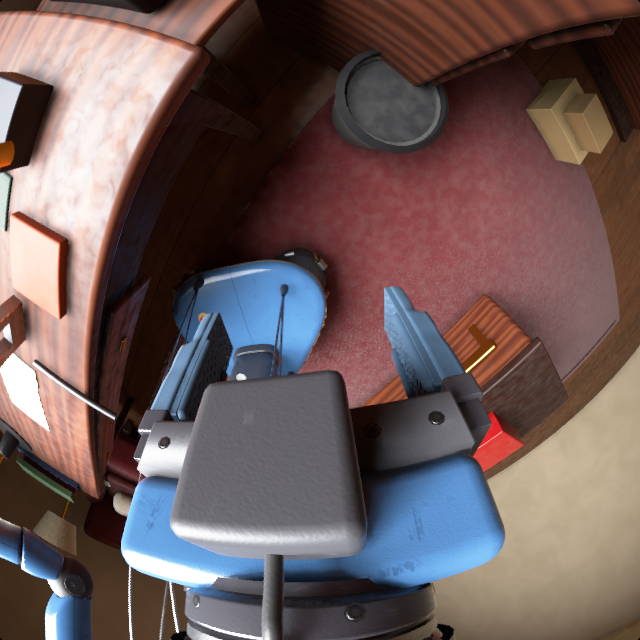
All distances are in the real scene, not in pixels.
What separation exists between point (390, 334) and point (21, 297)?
0.611 m

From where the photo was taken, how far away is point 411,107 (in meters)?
0.522

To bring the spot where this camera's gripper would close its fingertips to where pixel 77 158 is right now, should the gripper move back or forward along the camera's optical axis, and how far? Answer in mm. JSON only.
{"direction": "forward", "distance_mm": 37}

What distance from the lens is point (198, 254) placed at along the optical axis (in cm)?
104.2

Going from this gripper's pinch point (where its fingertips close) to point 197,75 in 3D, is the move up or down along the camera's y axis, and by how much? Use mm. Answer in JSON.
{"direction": "up", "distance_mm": 266}

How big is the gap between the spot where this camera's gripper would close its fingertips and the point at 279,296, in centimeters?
72.7

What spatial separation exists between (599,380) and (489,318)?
8.916 feet

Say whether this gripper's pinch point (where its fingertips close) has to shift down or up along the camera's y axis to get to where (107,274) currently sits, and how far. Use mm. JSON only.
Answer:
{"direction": "up", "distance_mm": 66}

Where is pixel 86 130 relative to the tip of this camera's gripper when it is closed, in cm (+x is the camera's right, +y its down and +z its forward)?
(-26.6, -22.4, 2.0)

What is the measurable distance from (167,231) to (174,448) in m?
1.159

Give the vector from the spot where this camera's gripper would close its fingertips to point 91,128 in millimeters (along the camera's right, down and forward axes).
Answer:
(-257, -223, 21)

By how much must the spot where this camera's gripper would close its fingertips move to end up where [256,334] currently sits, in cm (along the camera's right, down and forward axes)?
(-21.6, 5.2, 79.1)

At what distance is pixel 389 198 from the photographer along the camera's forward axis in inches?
37.03

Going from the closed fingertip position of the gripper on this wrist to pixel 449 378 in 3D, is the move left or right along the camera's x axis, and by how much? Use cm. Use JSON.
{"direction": "right", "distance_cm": 5.4}

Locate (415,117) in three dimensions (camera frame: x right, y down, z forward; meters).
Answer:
(0.247, -0.524, 0.537)

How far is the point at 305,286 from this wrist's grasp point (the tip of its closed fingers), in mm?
707

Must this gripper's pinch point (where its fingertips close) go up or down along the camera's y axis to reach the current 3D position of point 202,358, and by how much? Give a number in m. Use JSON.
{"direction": "down", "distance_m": 0.018}

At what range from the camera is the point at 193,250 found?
1031 mm

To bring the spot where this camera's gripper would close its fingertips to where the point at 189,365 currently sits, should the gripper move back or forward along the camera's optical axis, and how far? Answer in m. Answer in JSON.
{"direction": "back", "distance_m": 0.045}

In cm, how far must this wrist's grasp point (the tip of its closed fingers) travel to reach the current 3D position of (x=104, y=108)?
33.5
